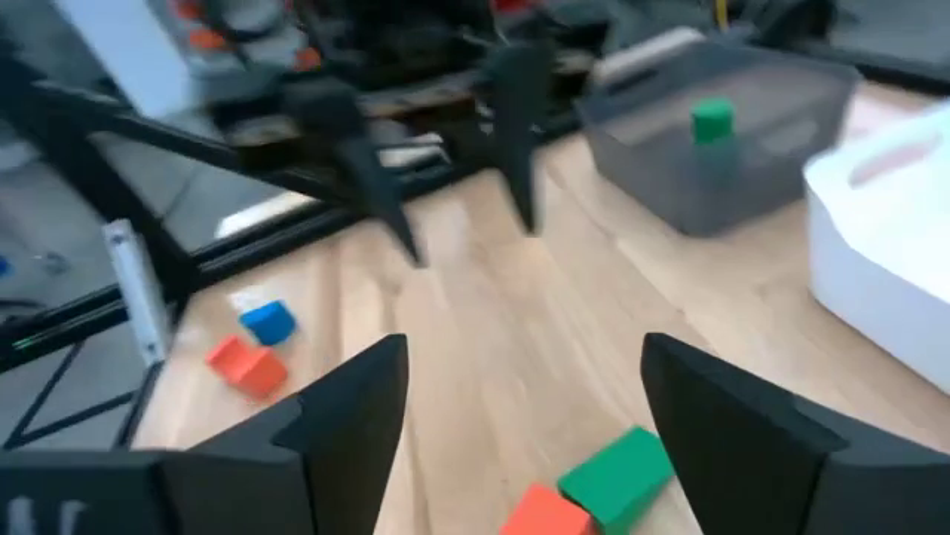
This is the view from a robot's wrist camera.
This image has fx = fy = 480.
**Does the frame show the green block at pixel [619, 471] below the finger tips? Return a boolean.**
True

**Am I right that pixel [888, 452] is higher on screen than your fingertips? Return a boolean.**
False

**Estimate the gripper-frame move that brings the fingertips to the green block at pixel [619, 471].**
Right by 0.057 m / down by 0.114 m / forward by 0.083 m

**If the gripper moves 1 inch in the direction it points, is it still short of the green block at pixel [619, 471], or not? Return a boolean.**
True

